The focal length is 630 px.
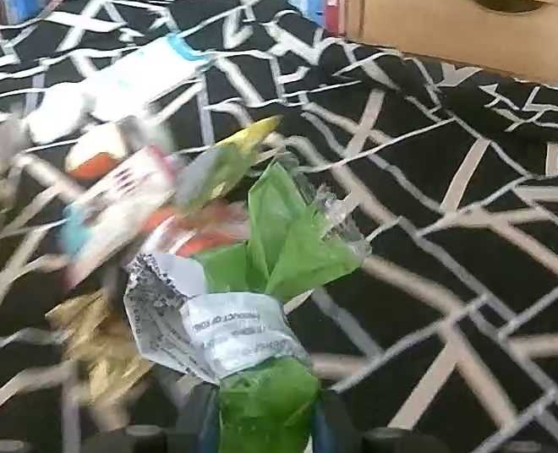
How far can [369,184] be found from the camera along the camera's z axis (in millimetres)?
417

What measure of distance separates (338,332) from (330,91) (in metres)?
0.238

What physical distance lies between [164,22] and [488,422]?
43.3 centimetres

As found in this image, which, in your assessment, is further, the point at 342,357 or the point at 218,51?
the point at 218,51

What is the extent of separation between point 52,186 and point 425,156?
0.859ft

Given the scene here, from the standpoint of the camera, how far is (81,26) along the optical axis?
558 mm

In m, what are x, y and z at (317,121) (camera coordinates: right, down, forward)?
(0.029, -0.080, 0.471)

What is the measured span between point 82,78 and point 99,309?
0.956ft

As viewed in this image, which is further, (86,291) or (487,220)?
(487,220)

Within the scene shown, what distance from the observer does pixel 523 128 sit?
458 millimetres

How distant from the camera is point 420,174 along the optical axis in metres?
0.423

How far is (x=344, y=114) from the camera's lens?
47.9 centimetres

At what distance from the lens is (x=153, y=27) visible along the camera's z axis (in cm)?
54.6

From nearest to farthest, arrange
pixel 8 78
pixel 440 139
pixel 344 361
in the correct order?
pixel 344 361, pixel 440 139, pixel 8 78

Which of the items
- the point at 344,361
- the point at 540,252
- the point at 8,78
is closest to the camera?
the point at 344,361

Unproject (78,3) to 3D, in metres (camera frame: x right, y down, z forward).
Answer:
(-0.192, -0.216, 0.560)

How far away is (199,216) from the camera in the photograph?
0.328 meters

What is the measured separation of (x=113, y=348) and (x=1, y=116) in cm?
29.4

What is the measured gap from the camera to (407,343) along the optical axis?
1.047 ft

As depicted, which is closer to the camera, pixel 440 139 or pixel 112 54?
pixel 440 139

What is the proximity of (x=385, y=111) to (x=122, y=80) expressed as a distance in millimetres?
221

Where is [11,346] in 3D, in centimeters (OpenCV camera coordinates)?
(-14.6, 6.5, 31.9)

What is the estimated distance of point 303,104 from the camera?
487 millimetres
